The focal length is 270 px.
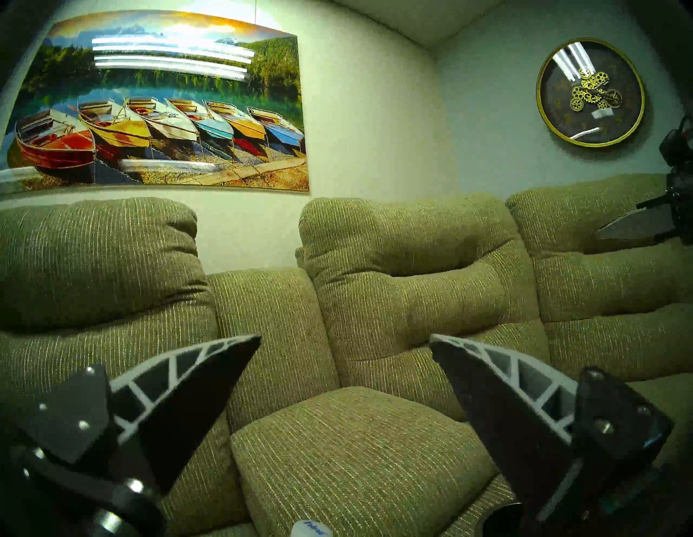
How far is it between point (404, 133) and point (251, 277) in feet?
4.102

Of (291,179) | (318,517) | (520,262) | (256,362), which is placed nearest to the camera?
(318,517)

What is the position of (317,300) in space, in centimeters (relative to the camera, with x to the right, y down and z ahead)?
(-7.6, 9.4, 74.6)

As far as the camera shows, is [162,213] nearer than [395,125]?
Yes

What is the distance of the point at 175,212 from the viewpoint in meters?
0.533

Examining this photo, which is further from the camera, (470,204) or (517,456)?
(470,204)

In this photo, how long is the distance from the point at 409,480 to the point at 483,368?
0.969ft

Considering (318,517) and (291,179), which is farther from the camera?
(291,179)

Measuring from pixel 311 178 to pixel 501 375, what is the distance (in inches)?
44.83

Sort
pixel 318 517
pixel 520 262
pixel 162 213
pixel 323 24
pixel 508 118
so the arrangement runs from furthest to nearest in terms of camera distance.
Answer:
pixel 508 118 → pixel 323 24 → pixel 520 262 → pixel 162 213 → pixel 318 517

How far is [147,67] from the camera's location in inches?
30.06

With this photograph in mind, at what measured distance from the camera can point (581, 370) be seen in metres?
0.647

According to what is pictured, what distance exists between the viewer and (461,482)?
11.11 inches

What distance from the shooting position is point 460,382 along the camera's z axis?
0.089 metres

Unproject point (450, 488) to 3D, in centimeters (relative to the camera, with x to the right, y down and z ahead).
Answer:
(12.8, 26.7, 27.3)

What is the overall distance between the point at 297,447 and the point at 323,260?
0.473m

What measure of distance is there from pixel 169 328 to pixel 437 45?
7.679 ft

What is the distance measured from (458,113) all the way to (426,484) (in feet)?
6.497

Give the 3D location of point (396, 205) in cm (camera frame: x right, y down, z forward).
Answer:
(16.1, -18.9, 80.0)

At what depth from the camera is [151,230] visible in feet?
1.541

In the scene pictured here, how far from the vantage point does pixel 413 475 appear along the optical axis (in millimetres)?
280

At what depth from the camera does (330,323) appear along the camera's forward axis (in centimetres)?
71.2

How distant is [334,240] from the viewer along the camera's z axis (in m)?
0.727
